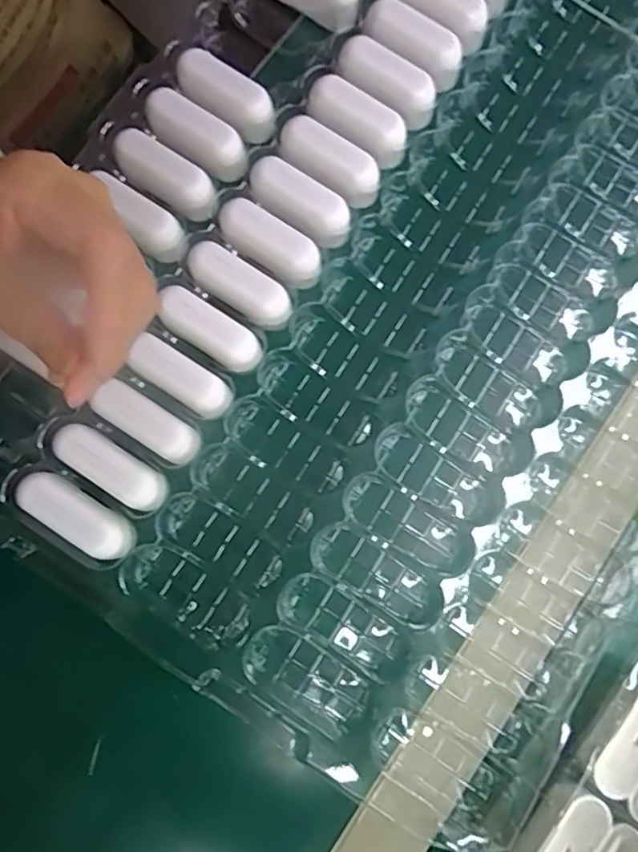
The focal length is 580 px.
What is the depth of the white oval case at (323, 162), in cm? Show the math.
Opposite edges: (282, 127), (377, 195)
Actual span ≈ 6.7 cm
Apparent span = √((377 − 282)² + (195 − 127)²) = 117 px
Depth = focal length × actual span / apparent span = 580 × 6.7 / 117 = 33.2 cm
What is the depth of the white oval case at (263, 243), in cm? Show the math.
Opposite edges: (219, 210), (319, 277)
Actual span ≈ 6.7 cm
Apparent span = √((319 − 219)² + (277 − 210)²) = 120 px
Depth = focal length × actual span / apparent span = 580 × 6.7 / 120 = 32.4 cm
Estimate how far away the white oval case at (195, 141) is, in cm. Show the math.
Opposite edges: (146, 100), (246, 169)
Actual span ≈ 7.0 cm
Apparent span = √((246 − 146)² + (169 − 100)²) = 121 px
Depth = focal length × actual span / apparent span = 580 × 7.0 / 121 = 33.6 cm
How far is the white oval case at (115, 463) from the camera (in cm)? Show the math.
Opposite edges: (55, 431), (163, 504)
Actual span ≈ 7.0 cm
Apparent span = √((163 − 55)² + (504 − 431)²) = 130 px
Depth = focal length × actual span / apparent span = 580 × 7.0 / 130 = 31.2 cm
